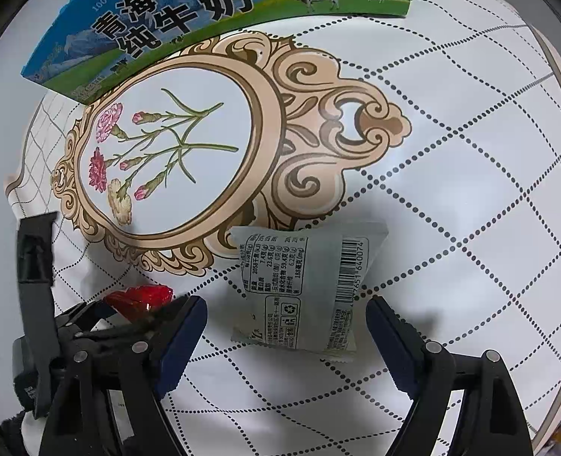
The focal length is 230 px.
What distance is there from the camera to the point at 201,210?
0.14m

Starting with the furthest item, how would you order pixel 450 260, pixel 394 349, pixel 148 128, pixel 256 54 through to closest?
pixel 148 128 → pixel 256 54 → pixel 450 260 → pixel 394 349

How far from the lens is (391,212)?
10.9 cm

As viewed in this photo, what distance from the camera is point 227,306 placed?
0.14 meters

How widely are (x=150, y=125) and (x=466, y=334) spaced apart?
252mm

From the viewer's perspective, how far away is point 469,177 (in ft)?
0.29

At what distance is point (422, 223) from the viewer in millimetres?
103

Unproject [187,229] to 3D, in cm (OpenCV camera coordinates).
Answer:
(-6.1, 0.1, 14.6)

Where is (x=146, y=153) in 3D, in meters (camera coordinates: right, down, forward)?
(-0.100, -0.056, 0.148)

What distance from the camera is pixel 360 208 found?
11.6cm

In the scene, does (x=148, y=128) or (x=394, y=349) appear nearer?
(x=394, y=349)

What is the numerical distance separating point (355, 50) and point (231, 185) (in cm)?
11.2

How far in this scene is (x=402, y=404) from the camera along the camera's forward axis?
0.10 metres

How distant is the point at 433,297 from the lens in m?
0.10

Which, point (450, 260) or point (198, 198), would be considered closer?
point (450, 260)

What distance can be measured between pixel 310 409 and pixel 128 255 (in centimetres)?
18.1

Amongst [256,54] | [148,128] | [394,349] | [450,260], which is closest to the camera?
[394,349]

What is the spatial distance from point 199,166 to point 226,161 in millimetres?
19

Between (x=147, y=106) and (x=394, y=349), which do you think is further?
(x=147, y=106)

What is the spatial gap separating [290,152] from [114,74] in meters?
0.19

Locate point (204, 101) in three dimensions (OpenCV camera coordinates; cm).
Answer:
(-5.1, -8.5, 13.4)

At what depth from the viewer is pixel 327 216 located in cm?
12.2

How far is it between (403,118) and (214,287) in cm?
15.0
